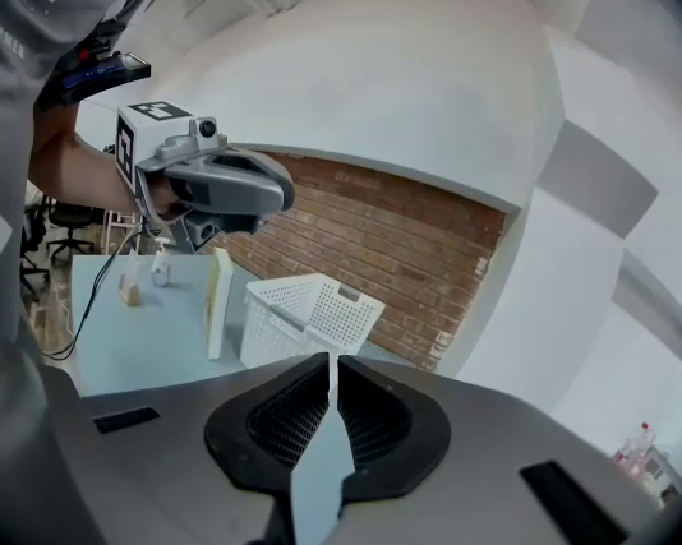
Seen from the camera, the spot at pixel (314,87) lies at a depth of 0.654 meters.
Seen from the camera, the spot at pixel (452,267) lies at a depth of 0.659 meters.
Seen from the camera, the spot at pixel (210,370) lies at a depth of 0.356 meters.
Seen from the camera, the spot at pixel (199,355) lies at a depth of 0.378 meters.
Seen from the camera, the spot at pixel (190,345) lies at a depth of 0.389 meters.
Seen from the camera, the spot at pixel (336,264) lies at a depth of 0.821 meters.
